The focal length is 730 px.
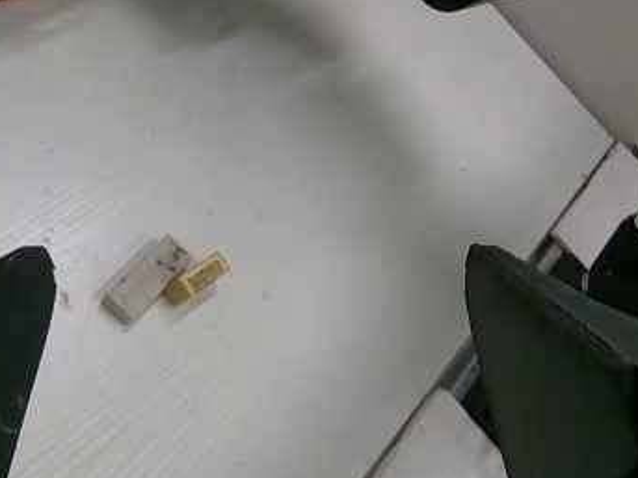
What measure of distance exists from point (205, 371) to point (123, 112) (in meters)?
0.169

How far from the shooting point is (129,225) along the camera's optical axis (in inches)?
16.46

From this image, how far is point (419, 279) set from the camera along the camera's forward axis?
52.2 cm

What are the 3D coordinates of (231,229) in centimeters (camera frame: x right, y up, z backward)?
(-5.5, 0.6, -45.5)

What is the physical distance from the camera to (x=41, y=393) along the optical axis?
354 millimetres

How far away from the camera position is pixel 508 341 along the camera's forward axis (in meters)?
0.123

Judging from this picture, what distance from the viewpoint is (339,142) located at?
54.1cm

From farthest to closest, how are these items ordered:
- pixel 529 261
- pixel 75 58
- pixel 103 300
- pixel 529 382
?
pixel 529 261
pixel 75 58
pixel 103 300
pixel 529 382

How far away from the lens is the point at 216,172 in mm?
468

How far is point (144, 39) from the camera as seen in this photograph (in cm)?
48.5

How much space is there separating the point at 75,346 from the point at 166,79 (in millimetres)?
197

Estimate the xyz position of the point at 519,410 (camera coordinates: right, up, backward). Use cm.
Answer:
(3.1, -2.7, -11.8)

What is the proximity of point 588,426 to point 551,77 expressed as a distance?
0.711 metres

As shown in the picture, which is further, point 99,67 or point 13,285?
point 99,67

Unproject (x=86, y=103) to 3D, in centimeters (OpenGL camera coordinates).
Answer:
(-14.4, 8.4, -43.8)

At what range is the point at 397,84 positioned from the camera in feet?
1.989

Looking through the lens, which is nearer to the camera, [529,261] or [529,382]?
[529,382]

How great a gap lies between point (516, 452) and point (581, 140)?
651 mm

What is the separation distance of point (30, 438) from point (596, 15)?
0.632 meters

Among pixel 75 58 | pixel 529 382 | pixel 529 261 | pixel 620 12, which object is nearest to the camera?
pixel 529 382

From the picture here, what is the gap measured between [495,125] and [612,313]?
0.574 m

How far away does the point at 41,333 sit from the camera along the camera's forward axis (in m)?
0.142

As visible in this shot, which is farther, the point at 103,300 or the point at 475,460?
the point at 475,460
